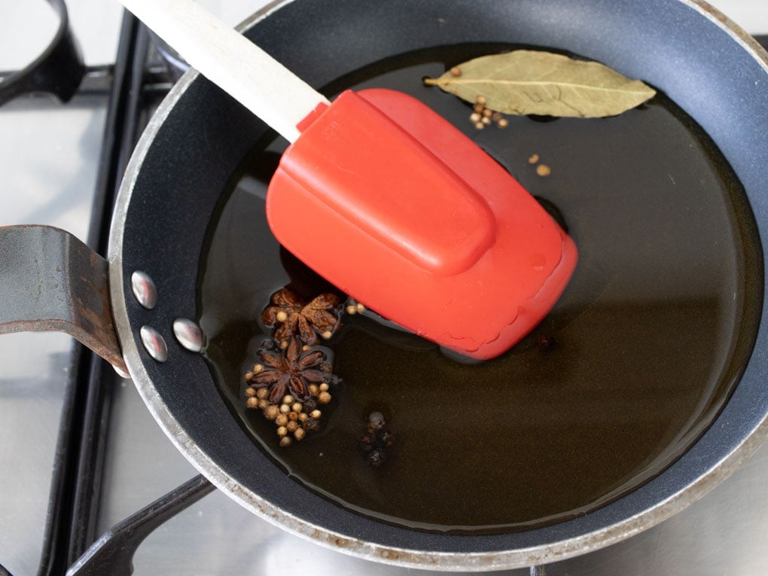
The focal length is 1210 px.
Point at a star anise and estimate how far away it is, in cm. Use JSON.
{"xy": [291, 371], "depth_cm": 37.7}
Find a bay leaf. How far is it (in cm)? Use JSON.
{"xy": [543, 86], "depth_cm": 41.2}
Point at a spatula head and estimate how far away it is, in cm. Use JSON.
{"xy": [419, 222], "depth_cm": 34.7}
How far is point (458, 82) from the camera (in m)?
0.416
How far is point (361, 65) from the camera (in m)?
0.426
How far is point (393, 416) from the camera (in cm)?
37.8
